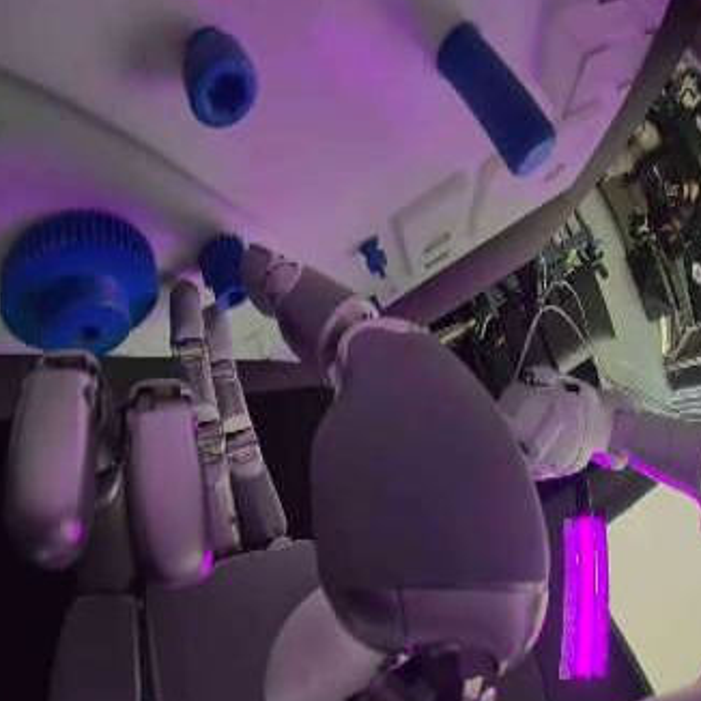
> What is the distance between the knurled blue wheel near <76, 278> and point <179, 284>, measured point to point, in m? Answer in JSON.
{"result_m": 0.055}
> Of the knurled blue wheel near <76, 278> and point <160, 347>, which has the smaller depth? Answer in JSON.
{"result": "knurled blue wheel near <76, 278>"}
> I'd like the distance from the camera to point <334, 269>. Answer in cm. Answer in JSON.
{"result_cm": 20.1}
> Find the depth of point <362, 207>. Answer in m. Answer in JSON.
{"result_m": 0.153}
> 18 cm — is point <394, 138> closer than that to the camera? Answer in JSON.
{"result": true}
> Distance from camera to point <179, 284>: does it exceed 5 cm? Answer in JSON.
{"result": true}
